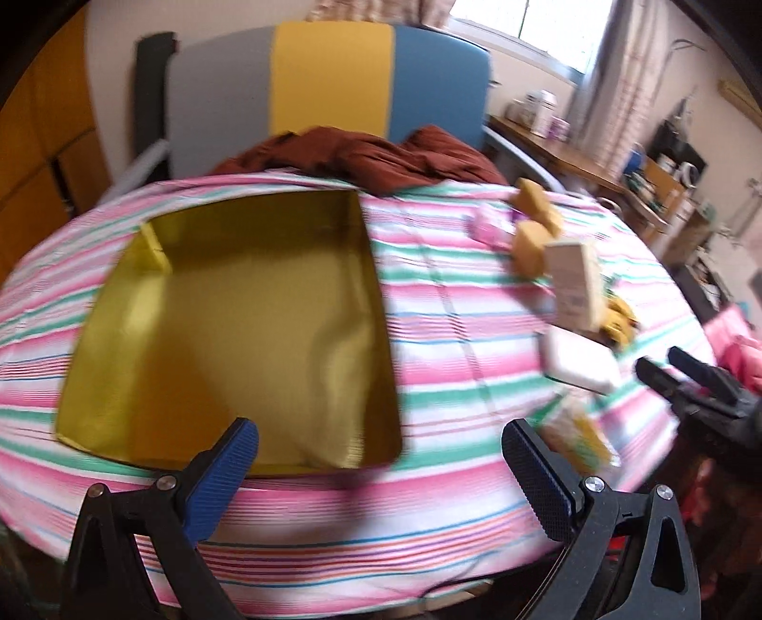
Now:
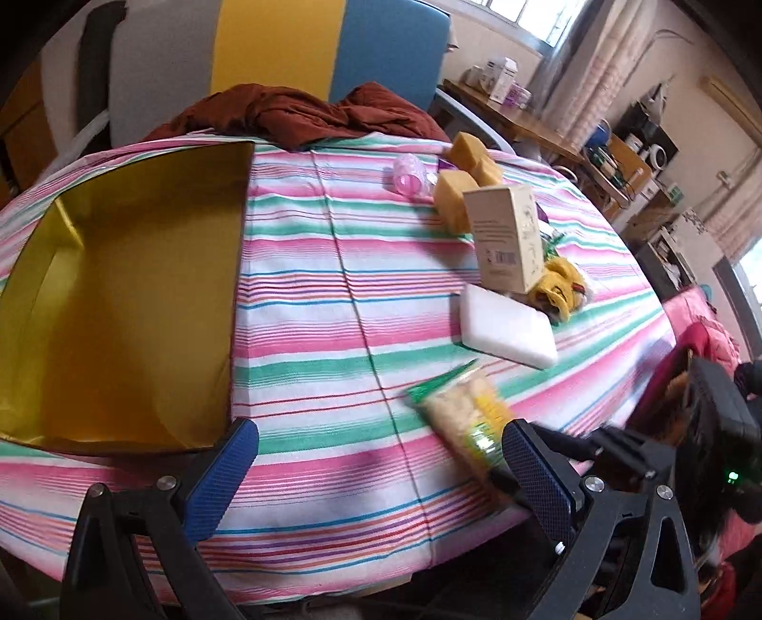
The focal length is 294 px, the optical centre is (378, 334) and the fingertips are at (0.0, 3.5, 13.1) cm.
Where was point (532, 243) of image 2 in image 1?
[597, 288]
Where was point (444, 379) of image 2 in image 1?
[548, 406]
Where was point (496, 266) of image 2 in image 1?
[569, 308]
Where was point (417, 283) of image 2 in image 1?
[509, 324]
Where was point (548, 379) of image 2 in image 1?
[613, 403]
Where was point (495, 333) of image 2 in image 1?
[574, 366]
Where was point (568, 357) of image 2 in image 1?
[627, 384]
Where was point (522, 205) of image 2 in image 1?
[589, 256]
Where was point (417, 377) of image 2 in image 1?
[520, 403]
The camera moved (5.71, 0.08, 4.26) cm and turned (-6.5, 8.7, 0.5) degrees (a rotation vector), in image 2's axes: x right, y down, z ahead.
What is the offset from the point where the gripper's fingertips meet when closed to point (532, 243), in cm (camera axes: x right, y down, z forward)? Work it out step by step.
Same point in image 1: (597, 288)
Lens distortion: too large to triangulate
Depth by eye ~ 23.1 cm
Right of the camera ~ 13.9 cm
Down from the camera ~ -8.3 cm
From the fingertips = (right, down, depth) - fingertips = (13.9, -8.3, 23.1) - (0.0, 3.5, 13.1) = (13.9, -11.8, 10.0) cm
Between the fingers? no
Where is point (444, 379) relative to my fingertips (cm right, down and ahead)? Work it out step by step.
Same point in image 1: (548, 406)
Lens distortion: too large to triangulate
Depth by eye ~ 19.4 cm
Right of the camera = (x - centre x) * depth / focal length = (444 - 378) * 19.4 / 294 = 4.4 cm
Down from the camera = (y - centre y) * depth / focal length = (379 - 334) * 19.4 / 294 = 3.0 cm
From the fingertips = (right, down, depth) - fingertips = (4.4, 3.0, 19.4) - (0.0, 3.5, 13.1) = (4.4, -0.5, 6.3) cm
Between the fingers? no
